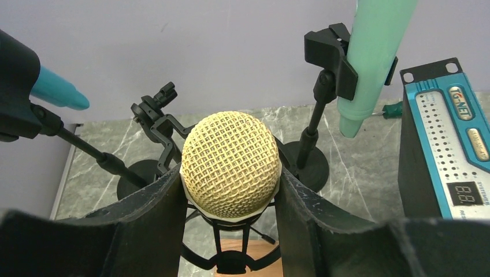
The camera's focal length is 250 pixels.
Operator check: the round-base stand seen at (314, 173) left or right of TCP? Tell me briefly.
The round-base stand seen at (314, 173)? right.
What advance is still needed to bring the fingertips level with the round-base stand seen at (314, 173)? No need to be exact. Tell me briefly.
16cm or so.
How far off is the microphone seen at (230, 167) from whoever took this picture? No need to be exact. Tell me briefly.
11cm or so.
